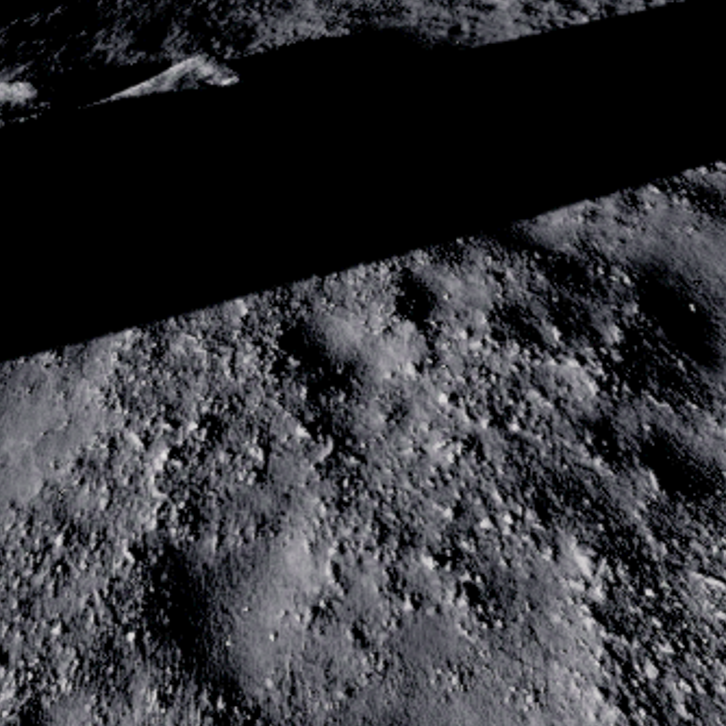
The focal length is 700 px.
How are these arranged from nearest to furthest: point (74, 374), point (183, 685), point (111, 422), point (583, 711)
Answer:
1. point (583, 711)
2. point (183, 685)
3. point (111, 422)
4. point (74, 374)

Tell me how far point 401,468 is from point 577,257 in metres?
2.50

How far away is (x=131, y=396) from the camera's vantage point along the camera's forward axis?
5.71 metres

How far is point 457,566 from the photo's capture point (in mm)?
4406

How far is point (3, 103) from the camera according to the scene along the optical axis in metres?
10.4

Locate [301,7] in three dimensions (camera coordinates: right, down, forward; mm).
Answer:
(-1176, -6721, 12179)

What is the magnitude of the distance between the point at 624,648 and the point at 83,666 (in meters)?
3.02

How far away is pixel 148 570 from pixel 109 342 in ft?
7.70

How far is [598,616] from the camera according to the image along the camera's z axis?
4.13m

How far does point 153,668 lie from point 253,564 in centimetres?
79

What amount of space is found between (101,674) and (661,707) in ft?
9.82

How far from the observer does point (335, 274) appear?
6.38m

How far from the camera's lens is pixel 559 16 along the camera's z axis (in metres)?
9.57

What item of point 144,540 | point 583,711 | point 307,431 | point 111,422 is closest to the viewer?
point 583,711

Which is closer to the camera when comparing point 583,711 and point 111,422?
point 583,711

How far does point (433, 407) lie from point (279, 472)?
119 cm

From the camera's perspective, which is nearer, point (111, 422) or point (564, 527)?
point (564, 527)

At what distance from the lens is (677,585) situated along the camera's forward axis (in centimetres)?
417

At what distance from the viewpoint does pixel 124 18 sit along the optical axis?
537 inches

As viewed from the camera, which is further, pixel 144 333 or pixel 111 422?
pixel 144 333

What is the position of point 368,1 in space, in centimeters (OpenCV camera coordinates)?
(9, -648, 1161)

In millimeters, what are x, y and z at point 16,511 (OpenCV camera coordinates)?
(-2562, 1063, 5128)

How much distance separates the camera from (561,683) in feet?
12.9
